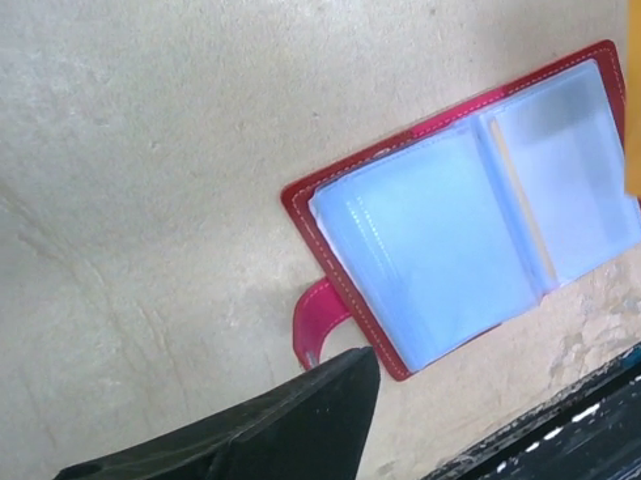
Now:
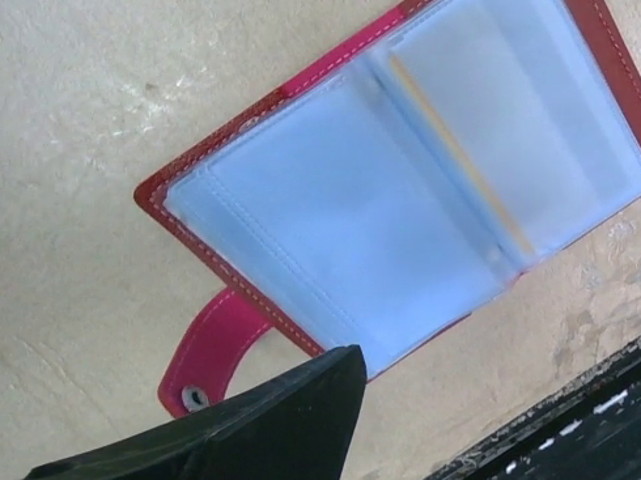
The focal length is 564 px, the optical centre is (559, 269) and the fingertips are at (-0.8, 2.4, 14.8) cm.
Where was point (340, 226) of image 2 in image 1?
[429, 240]
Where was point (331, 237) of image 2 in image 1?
[421, 247]
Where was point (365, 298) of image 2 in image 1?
[433, 301]
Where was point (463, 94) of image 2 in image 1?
[534, 155]
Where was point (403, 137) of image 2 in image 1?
[487, 180]
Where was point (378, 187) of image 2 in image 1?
[462, 214]
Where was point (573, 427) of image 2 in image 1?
[555, 433]
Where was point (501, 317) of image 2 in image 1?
[519, 330]
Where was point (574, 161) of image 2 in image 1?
[597, 213]
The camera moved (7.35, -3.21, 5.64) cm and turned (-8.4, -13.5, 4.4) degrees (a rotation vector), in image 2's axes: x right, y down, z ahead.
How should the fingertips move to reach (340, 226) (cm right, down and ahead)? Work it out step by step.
Same point in image 1: (429, 240)
Lens distortion: small
Corrected for the turn = (429, 240) rotated by (8.4, 13.5, -4.4) degrees = (558, 162)
Disparity in x = 558 - 340 = 218 px
Pixels from centre = 558 - 559 = -1 px
Depth = (focal length * move right - pixels from centre * move ahead) / disparity = (564 * 7.35 - (-1) * 5.64) / 218 = (4145.4 - (-5.64)) / 218 = 4151.04 / 218 = 19.0 cm
Right of the camera = (x - centre x) * depth / focal length = (340 - 559) * 19.0 / 564 = -7.4 cm
Down from the camera = (y - centre y) * depth / focal length = (226 - 269) * 19.0 / 564 = -1.4 cm
Offset = (right, down, depth) - fingertips = (-7.4, -1.4, 19.0) - (-0.8, 2.4, 14.8) = (-6.6, -3.8, 4.2) cm
Between the fingers? no
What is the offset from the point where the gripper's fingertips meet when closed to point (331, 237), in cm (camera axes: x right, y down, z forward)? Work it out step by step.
Same point in image 1: (421, 247)
Lens distortion: small
Corrected for the turn = (421, 247) rotated by (8.4, 13.5, -4.4) degrees = (551, 170)
Disparity in x = 551 - 331 = 220 px
Pixels from centre = 551 - 559 = -8 px
Depth = (focal length * move right - pixels from centre * move ahead) / disparity = (564 * 7.35 - (-8) * 5.64) / 220 = (4145.4 - (-45.12)) / 220 = 4190.52 / 220 = 19.0 cm
Right of the camera = (x - centre x) * depth / focal length = (331 - 559) * 19.0 / 564 = -7.7 cm
Down from the camera = (y - centre y) * depth / focal length = (237 - 269) * 19.0 / 564 = -1.1 cm
Offset = (right, down, depth) - fingertips = (-7.7, -1.1, 19.0) - (-0.8, 2.4, 14.8) = (-6.9, -3.5, 4.2) cm
Between the fingers? no
